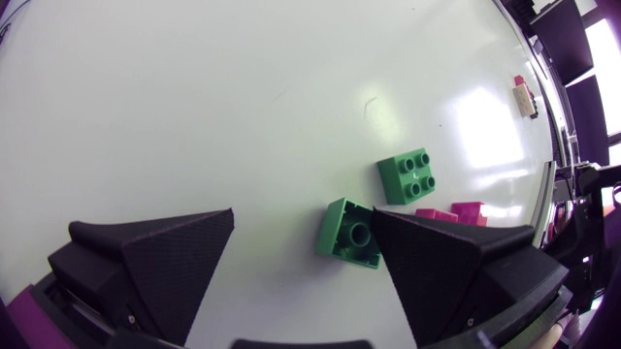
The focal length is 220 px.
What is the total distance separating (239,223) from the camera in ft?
0.373

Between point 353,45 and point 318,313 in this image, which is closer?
point 318,313

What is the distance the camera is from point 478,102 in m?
0.200

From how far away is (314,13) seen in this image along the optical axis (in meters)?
0.153

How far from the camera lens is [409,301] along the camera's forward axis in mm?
66

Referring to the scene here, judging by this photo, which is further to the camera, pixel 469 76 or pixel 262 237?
pixel 469 76

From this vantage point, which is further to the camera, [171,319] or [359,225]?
[359,225]

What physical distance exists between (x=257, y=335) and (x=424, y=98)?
0.222m

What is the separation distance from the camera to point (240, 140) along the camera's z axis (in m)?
0.122

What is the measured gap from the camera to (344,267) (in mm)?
124

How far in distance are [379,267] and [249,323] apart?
92 millimetres

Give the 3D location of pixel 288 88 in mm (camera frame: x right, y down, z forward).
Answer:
(-7, -44, 135)

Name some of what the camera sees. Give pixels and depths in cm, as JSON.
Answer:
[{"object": "table", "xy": [194, 97], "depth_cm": 11.8}, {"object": "four-stud brick", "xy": [408, 175], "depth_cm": 12.5}, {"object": "green brick", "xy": [351, 233], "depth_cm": 11.1}]

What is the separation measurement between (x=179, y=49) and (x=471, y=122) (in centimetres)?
27.8

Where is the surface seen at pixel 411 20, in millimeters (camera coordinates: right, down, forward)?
(126, -154, 190)

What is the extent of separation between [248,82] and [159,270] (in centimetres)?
11.3

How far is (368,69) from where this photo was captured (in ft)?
0.508

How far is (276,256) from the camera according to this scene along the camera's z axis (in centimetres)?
11.5
